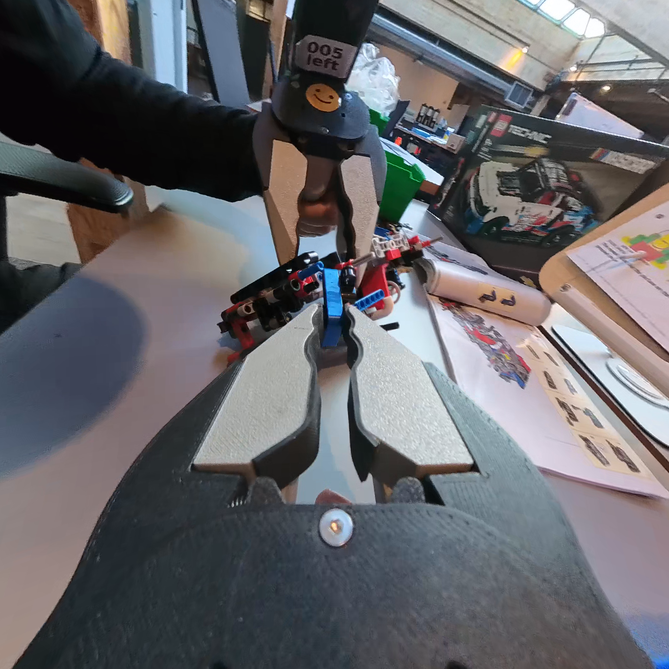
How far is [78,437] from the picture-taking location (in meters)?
0.148

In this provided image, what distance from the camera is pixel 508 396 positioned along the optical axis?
0.293 metres

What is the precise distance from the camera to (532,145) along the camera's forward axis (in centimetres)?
56.7

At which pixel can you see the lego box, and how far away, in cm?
(543,181), 54.4 cm

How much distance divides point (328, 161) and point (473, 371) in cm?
24.8

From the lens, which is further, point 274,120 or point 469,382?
point 469,382

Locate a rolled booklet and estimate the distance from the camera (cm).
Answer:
(481, 289), 40.7 cm

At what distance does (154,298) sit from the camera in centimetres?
23.8

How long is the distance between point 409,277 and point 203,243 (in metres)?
0.293

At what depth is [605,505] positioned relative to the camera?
231mm

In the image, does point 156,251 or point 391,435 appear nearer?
point 391,435

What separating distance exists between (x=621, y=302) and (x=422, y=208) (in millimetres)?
605

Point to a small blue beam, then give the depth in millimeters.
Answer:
(331,300), 139 millimeters

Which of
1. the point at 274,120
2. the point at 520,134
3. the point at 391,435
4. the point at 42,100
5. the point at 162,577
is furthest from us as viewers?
the point at 520,134

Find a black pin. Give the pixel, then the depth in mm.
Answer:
(348, 280), 143 mm

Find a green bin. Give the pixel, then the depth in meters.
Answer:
(401, 181), 0.576 meters

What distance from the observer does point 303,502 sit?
16.0 centimetres

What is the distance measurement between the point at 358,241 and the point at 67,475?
20.4 centimetres

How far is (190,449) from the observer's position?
0.219 ft

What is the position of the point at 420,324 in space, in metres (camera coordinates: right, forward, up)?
(0.106, 0.348, 0.013)

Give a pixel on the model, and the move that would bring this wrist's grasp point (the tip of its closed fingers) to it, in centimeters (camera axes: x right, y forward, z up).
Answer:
[275,293], offset (-3.7, 2.3, 1.2)

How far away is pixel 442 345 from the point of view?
1.074 ft

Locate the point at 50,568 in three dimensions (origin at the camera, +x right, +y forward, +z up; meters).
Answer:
(-0.115, 0.113, -0.094)
